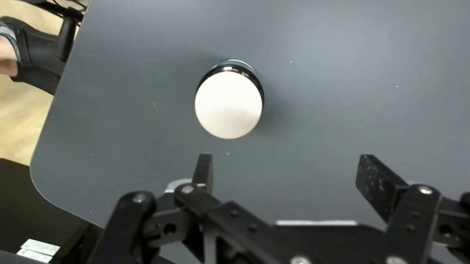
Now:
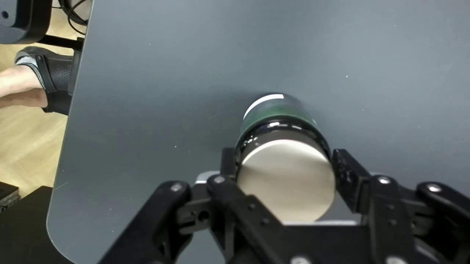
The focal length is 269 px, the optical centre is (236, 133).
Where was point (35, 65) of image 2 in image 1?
[13, 38]
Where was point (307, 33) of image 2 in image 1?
[266, 28]
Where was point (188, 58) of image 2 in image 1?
[173, 37]
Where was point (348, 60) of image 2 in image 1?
[294, 52]
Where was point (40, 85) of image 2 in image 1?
[15, 58]
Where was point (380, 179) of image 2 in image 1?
on the gripper
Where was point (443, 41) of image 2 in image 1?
[360, 46]
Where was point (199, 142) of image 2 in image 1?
[176, 106]
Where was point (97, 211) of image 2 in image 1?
[81, 160]
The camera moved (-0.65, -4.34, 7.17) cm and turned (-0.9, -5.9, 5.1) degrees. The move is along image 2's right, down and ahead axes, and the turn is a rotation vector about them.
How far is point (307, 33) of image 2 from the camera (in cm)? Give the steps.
Match in image 1: (266, 28)
Lens distortion: small
Corrected for the turn = (266, 28) rotated by (0.9, 5.9, -5.1) degrees = (285, 18)
Disparity in x = 285 - 307 = -22 px
Pixels from centre = 285 - 236 = 49 px
Depth = (focal length · move right - pixels from centre · move ahead) / disparity = (269 · (-0.65) - 49 · 7.17) / (-22) = (-174.85 - 351.33) / (-22) = -526.18 / (-22) = 23.9 cm
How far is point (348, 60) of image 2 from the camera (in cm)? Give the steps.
Match in image 1: (294, 52)
Lens distortion: small
Corrected for the turn = (294, 52) rotated by (0.9, 5.9, -5.1) degrees = (316, 39)
Disparity in x = 316 - 348 = -32 px
Pixels from centre = 316 - 236 = 80 px
Depth = (focal length · move right - pixels from centre · move ahead) / disparity = (269 · (-0.65) - 80 · 7.17) / (-32) = (-174.85 - 573.6) / (-32) = -748.45 / (-32) = 23.4 cm
